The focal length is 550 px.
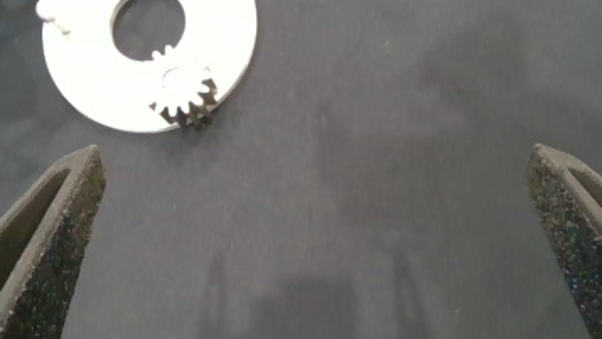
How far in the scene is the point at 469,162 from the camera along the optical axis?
327mm

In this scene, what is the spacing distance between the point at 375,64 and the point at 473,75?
0.058 m

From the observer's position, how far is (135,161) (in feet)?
1.097

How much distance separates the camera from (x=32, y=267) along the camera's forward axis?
0.085 meters

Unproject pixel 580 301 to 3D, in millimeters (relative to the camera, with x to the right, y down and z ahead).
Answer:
(53, 25, 106)

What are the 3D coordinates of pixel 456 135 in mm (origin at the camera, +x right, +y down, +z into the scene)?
(91, -20, 330)

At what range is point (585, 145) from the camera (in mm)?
326

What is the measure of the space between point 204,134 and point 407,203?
0.128 m

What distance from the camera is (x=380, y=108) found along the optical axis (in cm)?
33.4

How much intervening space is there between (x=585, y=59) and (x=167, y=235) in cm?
26.9

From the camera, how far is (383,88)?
1.104ft

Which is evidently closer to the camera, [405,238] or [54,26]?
[405,238]

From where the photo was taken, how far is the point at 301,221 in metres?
0.324

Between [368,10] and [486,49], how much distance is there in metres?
0.075

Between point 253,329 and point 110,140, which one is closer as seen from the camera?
point 253,329

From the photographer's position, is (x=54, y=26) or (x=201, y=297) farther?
(x=54, y=26)

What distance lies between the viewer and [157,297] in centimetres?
31.9

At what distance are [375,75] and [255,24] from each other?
0.080m

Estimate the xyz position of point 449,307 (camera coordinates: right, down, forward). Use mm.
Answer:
(83, 78, 312)

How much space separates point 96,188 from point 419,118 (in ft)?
0.802

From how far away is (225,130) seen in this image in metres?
0.336
